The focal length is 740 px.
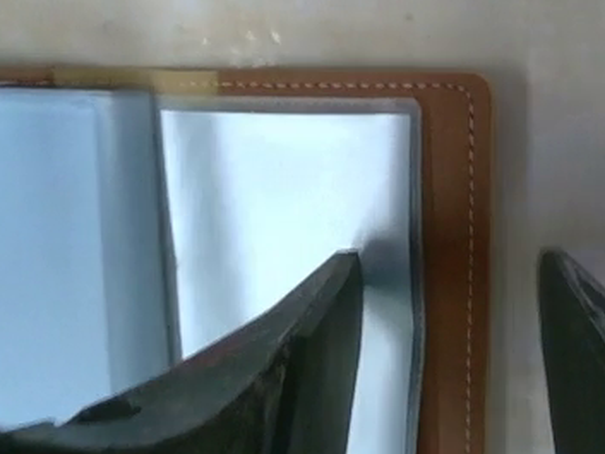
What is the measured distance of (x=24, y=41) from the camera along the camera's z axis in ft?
0.616

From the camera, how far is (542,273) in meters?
0.132

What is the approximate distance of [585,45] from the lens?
0.430 feet

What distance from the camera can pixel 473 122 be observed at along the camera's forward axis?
0.467 feet

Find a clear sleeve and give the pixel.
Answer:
(276, 196)

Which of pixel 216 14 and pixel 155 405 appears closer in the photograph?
pixel 155 405

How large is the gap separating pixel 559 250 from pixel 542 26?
44 millimetres

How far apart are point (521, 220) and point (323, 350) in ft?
0.207

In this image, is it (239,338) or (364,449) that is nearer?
(239,338)

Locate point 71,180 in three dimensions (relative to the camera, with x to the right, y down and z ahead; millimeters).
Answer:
(-46, -10, 168)

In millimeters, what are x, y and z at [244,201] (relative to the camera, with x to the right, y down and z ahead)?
(-11, -6, 162)

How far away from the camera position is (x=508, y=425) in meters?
0.157

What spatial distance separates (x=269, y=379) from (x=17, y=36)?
13.3cm

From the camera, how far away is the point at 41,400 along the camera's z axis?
0.183 m

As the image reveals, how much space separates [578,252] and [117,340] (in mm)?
100

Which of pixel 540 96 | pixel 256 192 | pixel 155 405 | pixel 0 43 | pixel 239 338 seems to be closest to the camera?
pixel 155 405

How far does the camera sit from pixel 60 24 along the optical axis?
18.2cm

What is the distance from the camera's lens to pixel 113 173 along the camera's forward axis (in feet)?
0.541
